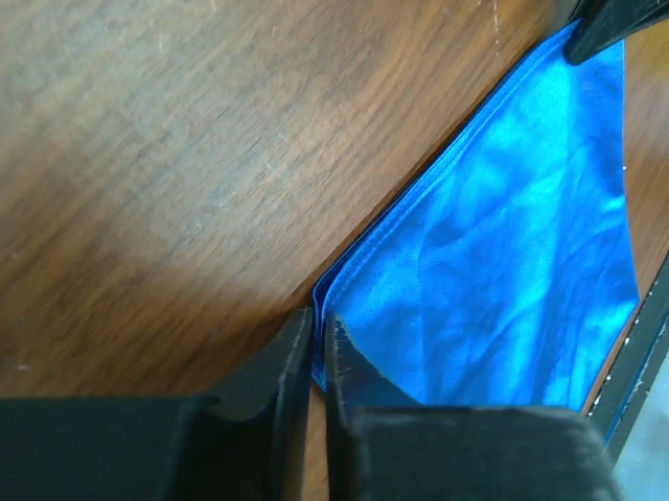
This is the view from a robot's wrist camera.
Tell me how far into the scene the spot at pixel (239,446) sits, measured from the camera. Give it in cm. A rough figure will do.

That's 5 centimeters.

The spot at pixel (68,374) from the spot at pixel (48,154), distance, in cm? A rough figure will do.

Around 6 centimeters, point to point.

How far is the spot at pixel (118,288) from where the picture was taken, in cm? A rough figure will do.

About 11 centimeters.

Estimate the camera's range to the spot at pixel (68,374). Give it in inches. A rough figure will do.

I'd say 4 inches.

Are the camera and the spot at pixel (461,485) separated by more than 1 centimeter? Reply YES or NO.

YES

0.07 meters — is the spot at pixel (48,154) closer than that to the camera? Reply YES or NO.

NO

